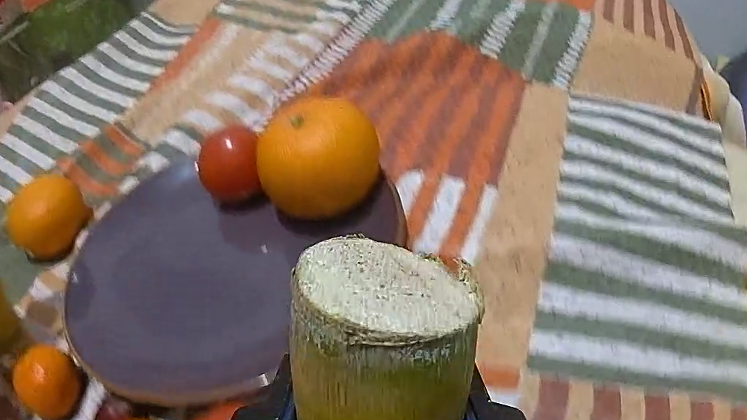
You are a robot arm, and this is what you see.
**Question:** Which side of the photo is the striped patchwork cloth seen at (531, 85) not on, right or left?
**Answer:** left

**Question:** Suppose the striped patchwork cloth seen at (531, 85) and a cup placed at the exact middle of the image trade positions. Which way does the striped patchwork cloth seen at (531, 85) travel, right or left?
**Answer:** left

